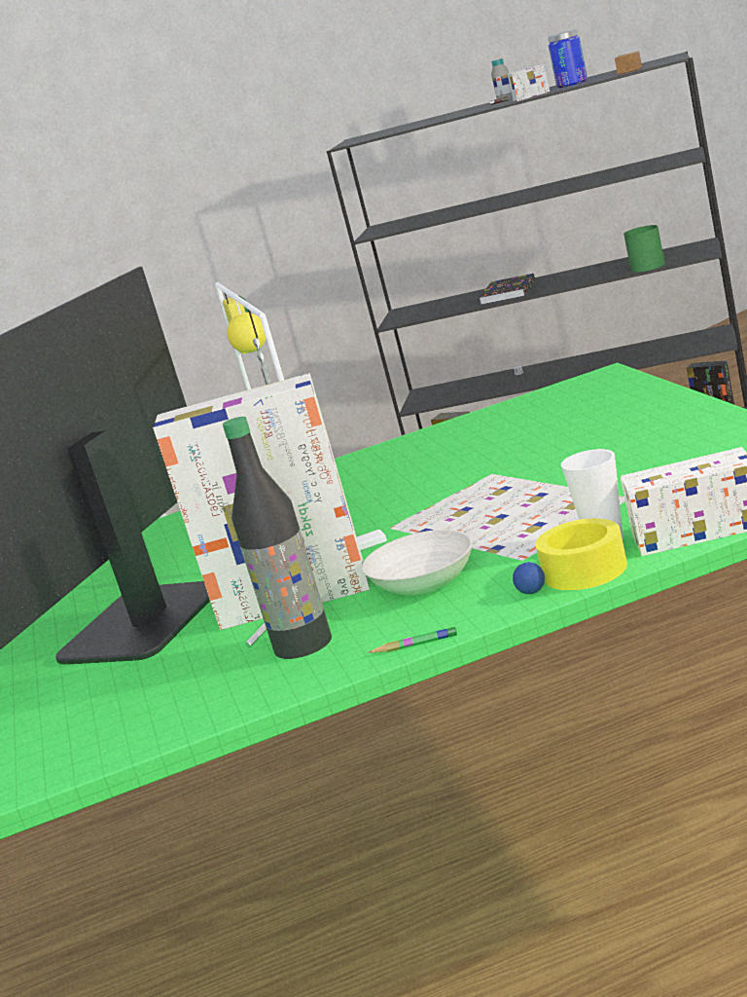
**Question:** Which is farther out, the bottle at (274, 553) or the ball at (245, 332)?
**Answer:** ball

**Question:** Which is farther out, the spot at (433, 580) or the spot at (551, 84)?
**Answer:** spot at (551, 84)

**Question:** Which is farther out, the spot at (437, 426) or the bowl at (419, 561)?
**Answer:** spot at (437, 426)

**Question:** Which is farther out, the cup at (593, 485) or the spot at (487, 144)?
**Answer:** spot at (487, 144)

